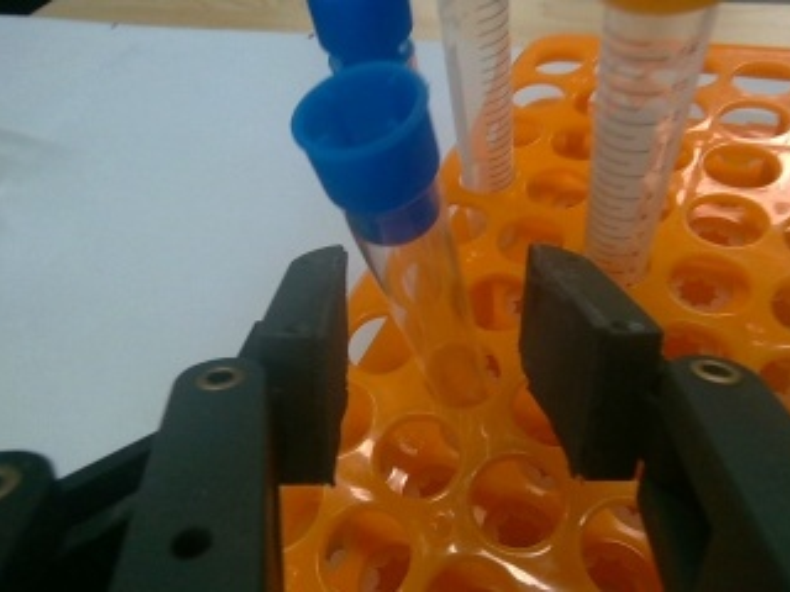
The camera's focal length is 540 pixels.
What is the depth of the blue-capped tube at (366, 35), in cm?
8.3
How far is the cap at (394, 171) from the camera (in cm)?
6.6
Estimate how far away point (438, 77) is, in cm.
29.9
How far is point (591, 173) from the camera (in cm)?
11.4
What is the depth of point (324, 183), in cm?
6.6
